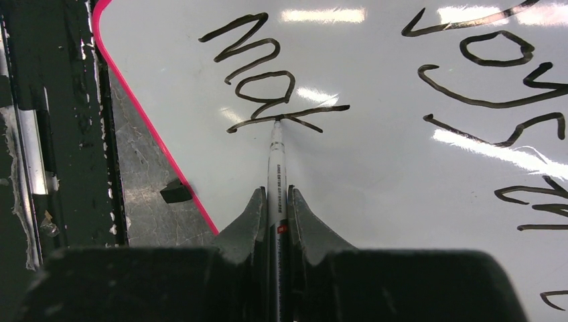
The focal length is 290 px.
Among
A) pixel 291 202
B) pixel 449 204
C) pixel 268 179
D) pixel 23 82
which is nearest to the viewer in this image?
pixel 291 202

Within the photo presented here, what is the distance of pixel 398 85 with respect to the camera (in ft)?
0.511

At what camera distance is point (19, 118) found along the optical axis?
23.0 centimetres

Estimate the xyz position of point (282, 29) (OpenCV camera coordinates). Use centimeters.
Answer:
(0.0, -7.6, 16.6)

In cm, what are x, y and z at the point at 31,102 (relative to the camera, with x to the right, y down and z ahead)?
(-20.2, -4.7, 23.1)

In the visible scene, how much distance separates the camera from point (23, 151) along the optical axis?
233 millimetres

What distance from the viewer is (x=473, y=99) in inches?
5.75

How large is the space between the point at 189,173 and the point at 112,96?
95 millimetres

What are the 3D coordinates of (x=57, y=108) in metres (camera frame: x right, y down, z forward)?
(-0.185, -0.044, 0.236)

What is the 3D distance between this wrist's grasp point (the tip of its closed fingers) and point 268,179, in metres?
0.010

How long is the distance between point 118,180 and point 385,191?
8.74 inches

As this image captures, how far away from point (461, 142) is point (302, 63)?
3.88 inches

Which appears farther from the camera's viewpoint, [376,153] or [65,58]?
[65,58]

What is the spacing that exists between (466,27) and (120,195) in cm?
27.7

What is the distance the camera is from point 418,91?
0.153m

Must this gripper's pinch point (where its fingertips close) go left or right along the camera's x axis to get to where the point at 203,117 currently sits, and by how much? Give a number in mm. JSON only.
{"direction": "left", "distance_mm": 56}

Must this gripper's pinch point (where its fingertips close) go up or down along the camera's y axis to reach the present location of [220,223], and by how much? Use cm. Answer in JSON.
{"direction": "down", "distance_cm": 3.6}

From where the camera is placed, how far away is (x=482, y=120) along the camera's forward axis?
14.8 centimetres

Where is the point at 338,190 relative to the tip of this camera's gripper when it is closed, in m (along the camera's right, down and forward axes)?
(0.039, 0.002, 0.046)

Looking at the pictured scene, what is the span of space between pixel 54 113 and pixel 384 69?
10.04 inches

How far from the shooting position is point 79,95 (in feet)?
0.784

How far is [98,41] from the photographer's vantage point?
0.214 metres

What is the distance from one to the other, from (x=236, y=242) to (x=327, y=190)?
0.126m

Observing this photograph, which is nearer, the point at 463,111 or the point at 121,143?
the point at 463,111

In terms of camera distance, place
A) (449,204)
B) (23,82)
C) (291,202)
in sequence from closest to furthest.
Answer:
(291,202) → (449,204) → (23,82)

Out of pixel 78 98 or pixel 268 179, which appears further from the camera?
pixel 78 98

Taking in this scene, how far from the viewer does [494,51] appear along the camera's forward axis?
13.5cm
